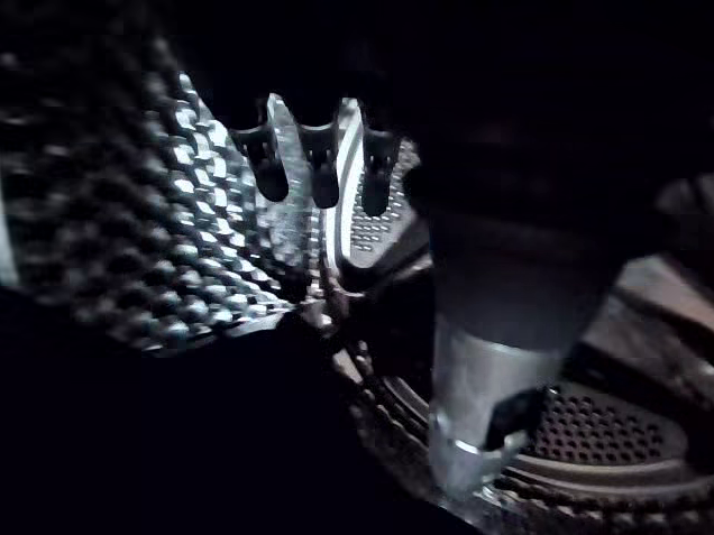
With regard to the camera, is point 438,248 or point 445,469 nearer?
point 438,248

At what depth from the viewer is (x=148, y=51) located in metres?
0.105

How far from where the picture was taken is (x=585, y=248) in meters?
0.045

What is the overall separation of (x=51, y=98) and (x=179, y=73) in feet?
0.127

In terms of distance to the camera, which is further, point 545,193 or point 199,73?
point 199,73

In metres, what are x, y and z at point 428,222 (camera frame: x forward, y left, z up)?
(0.054, -0.011, 0.007)

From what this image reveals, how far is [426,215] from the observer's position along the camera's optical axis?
5.3cm

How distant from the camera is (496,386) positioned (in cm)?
6.3

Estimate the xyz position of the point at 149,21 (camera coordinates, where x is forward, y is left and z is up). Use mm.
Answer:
(97, 57, 68)

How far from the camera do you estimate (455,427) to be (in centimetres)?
7.4

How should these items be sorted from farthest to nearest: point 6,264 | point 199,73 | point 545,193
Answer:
point 6,264 > point 199,73 > point 545,193

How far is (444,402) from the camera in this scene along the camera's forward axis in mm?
73

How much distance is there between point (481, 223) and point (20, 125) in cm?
11.6

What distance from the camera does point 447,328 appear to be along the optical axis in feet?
0.205

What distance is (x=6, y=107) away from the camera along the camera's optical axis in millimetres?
86

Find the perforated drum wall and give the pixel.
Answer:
(604, 437)

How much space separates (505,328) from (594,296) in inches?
0.54
